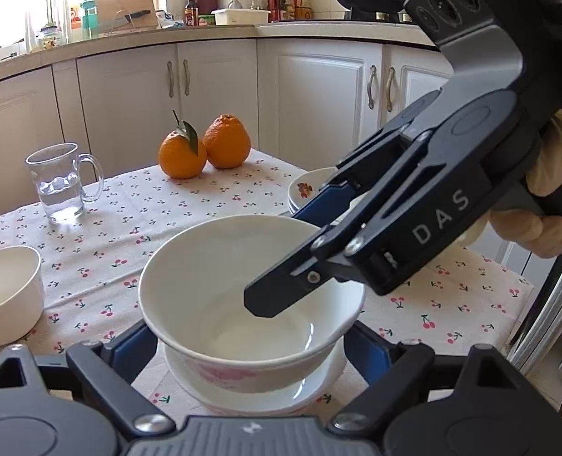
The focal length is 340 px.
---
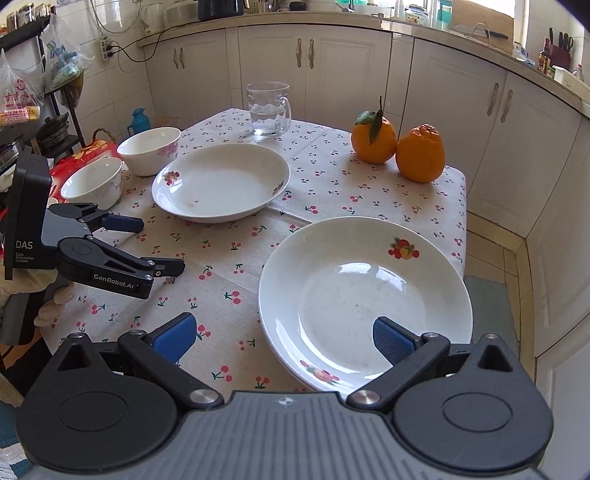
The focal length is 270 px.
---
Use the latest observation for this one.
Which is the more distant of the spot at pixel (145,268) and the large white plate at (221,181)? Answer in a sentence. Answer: Seen from the camera, of the spot at pixel (145,268) and the large white plate at (221,181) the further one is the large white plate at (221,181).
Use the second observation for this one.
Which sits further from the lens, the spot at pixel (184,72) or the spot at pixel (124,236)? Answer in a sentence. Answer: From the camera's viewpoint, the farther of the spot at pixel (124,236) and the spot at pixel (184,72) is the spot at pixel (184,72).
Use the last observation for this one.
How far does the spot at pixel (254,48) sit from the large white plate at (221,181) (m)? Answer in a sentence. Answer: A string stretched from the large white plate at (221,181) to the spot at pixel (254,48) would measure 1.129 m.
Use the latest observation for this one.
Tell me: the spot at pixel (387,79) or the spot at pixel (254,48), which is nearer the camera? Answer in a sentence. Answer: Of the spot at pixel (254,48) and the spot at pixel (387,79), the one nearer the lens is the spot at pixel (387,79).
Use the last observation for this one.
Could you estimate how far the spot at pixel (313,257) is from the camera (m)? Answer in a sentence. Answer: The camera sees the spot at pixel (313,257) at a depth of 0.265 m.
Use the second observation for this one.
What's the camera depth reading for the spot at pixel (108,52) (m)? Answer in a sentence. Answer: Judging by eye, the spot at pixel (108,52) is 1.093 m from the camera.
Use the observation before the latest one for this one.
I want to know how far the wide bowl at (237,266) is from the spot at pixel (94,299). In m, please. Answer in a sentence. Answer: The vector from the wide bowl at (237,266) to the spot at pixel (94,299) has a length of 0.188 m.
